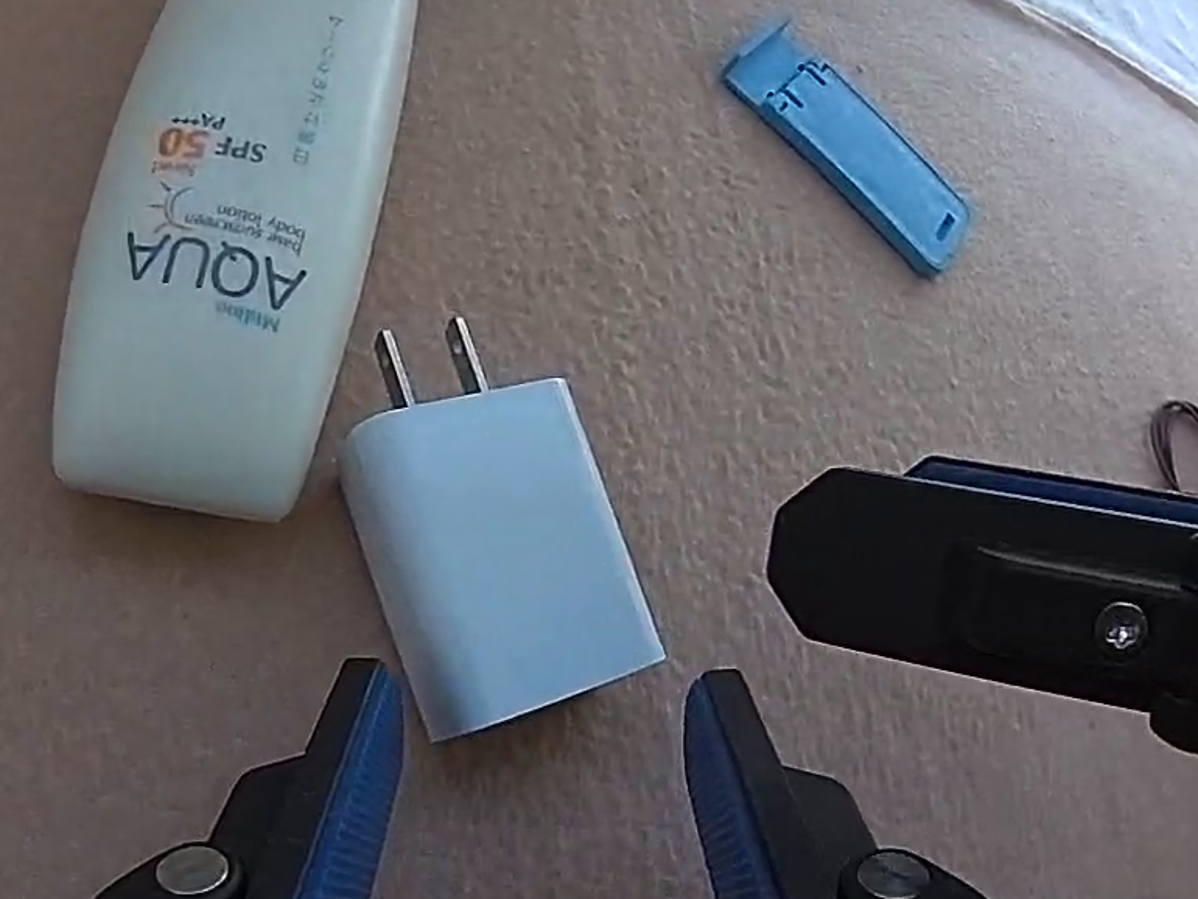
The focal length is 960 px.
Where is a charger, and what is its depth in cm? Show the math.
Position in the image: (490, 538)
Edge pixels: (366, 554), (597, 470)
Apparent size = sqrt((597 - 366)^2 + (554 - 470)^2) = 246 px
Physical size ≈ 3.6 cm
Depth = focal length * physical size / apparent size = 960 * 3.6 / 246 = 14.0 cm
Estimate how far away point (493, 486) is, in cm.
13.6
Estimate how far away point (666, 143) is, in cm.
20.9
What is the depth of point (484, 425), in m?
0.139
